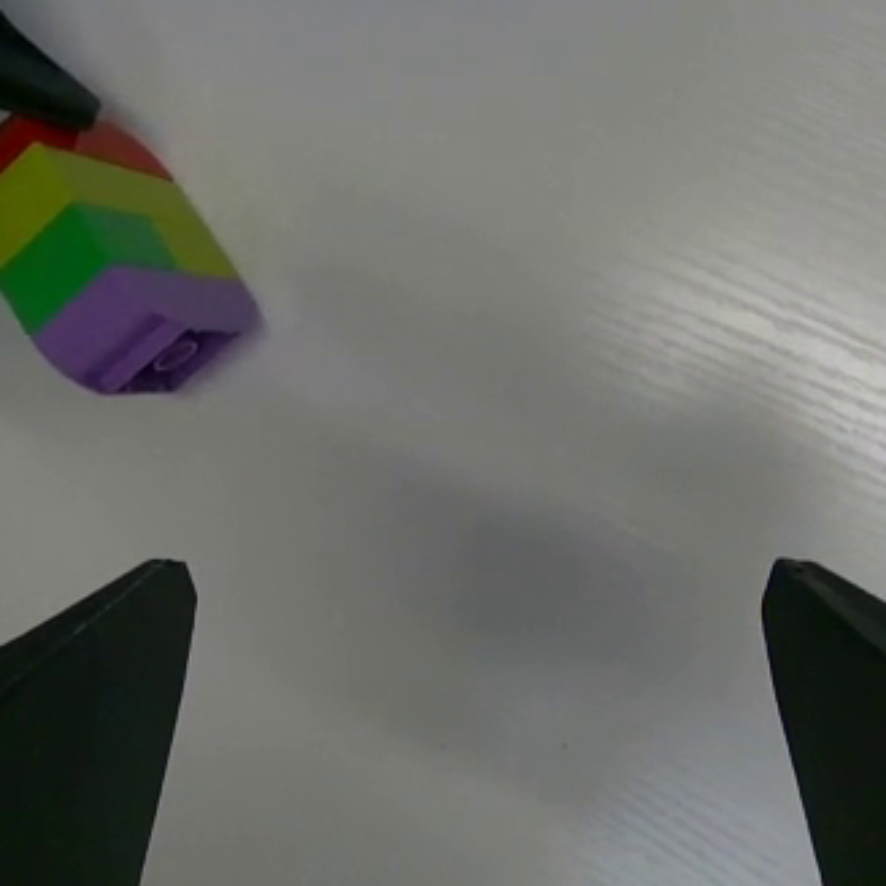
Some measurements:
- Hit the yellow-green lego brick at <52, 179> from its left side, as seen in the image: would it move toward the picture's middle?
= yes
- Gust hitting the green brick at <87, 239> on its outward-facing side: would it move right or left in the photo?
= right
